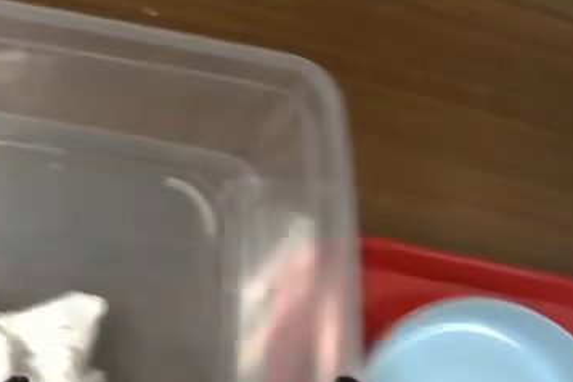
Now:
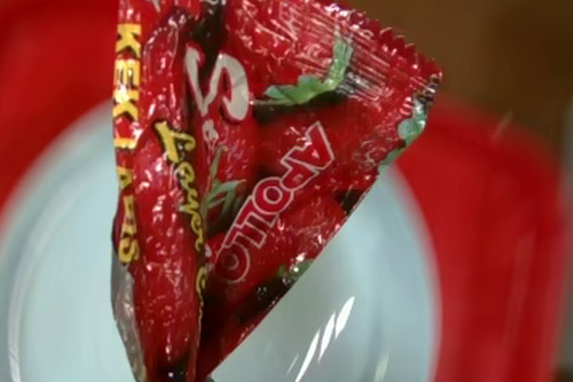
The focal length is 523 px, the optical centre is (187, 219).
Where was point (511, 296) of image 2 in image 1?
out of view
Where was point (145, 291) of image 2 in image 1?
moved
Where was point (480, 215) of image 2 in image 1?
out of view
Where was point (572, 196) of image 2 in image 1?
out of view
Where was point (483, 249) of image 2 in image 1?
out of view
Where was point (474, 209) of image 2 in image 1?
out of view
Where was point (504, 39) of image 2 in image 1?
out of view
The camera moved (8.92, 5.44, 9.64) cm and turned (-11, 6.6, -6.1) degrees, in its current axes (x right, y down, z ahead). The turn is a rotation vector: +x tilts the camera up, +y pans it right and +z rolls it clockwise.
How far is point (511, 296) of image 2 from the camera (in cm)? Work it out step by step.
Same point in image 1: out of view, so can't triangulate
Depth ≈ 26.6 cm
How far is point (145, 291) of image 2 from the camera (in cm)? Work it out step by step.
Same point in image 1: it moved, so can't triangulate
Depth ≈ 7.4 cm
